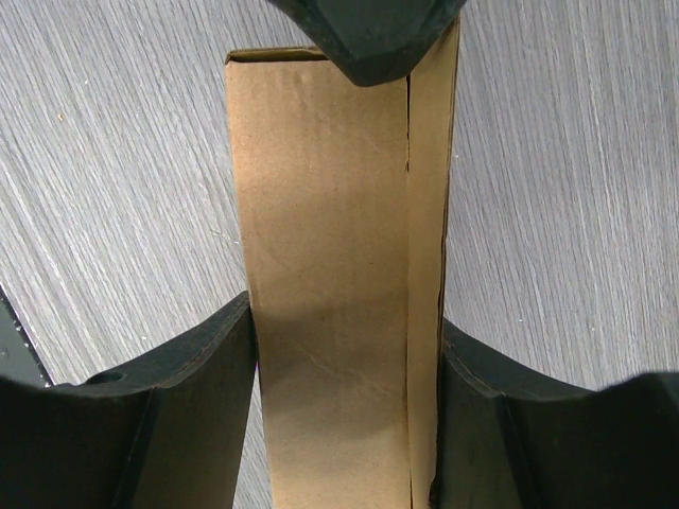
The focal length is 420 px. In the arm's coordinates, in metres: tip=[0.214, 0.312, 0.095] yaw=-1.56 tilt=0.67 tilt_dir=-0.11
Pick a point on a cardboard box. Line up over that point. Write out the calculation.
Cardboard box: pixel (343, 163)
Spot straight below the gripper: (333, 304)
Offset right in the image ≈ 0.001 m
Offset up in the image ≈ 0.049 m
Image right, in the arm's axes = (cos(yaw), sin(yaw)) = (cos(-1.56), sin(-1.56)) = (0.011, -1.000)
Image up, in the arm's axes = (-sin(yaw), cos(yaw)) = (1.000, 0.011)
Move = offset right × image right + offset up × image up = 0.001 × (0.011, -1.000) + 0.049 × (1.000, 0.011) = (0.049, 0.000) m
Target = tip + move = (0.214, 0.312) + (0.049, 0.000) = (0.263, 0.312) m
Distance to move = √(0.049² + 0.000²) = 0.049 m
Already lined up (within 0.02 m)? 0.049 ≥ 0.02, so no
